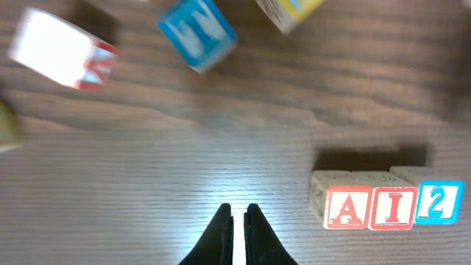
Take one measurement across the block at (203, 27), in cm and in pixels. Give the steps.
True span ~ 3.0 cm
Opposite edges: (176, 49), (221, 14)
Span in pixels = sqrt((221 - 176)**2 + (49 - 14)**2) = 57 px
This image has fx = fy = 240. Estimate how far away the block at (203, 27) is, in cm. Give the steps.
Depth = focal length * true span / span in pixels = 240 * 3.0 / 57 = 12.6 cm
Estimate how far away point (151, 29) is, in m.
0.15
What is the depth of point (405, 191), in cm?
15.1
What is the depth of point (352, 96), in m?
0.17
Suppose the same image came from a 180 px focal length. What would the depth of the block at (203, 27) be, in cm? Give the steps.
Depth = focal length * true span / span in pixels = 180 * 3.0 / 57 = 9.5 cm
